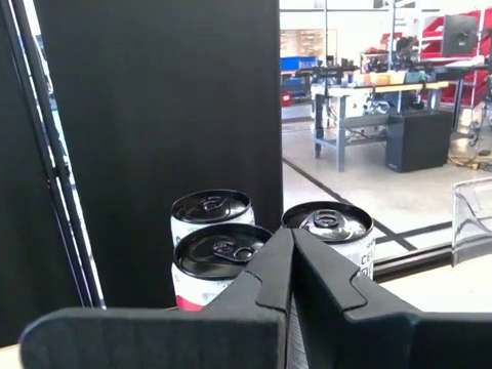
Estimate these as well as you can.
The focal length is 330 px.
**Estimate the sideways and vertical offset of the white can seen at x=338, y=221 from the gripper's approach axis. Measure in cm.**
3.4 centimetres right / 3.2 centimetres down

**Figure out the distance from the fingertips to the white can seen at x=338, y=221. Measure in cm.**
About 9.6 centimetres

